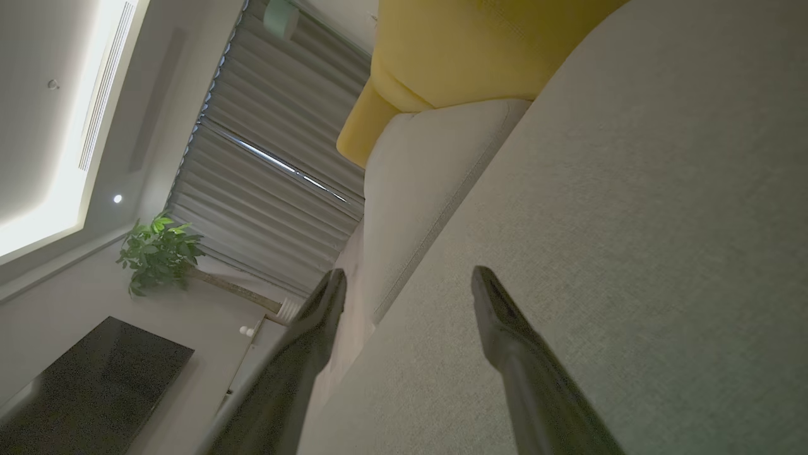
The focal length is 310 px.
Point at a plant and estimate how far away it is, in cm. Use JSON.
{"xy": [157, 252], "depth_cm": 288.4}
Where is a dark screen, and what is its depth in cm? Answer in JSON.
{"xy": [95, 385], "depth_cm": 200.1}
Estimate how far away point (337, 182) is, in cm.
364.7
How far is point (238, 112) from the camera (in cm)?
327.8
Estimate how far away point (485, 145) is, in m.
0.566
